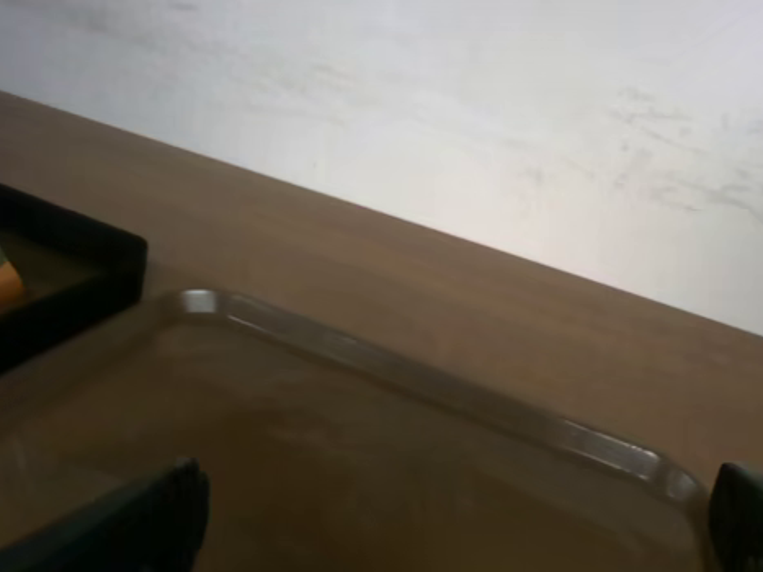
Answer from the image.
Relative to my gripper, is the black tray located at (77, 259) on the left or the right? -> left
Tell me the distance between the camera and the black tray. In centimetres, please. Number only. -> 41.7
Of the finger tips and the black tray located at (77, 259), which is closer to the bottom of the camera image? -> the finger tips
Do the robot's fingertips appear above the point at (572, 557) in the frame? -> yes
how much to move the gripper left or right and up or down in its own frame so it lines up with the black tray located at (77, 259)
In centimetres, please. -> 30.3 left, 7.8 down
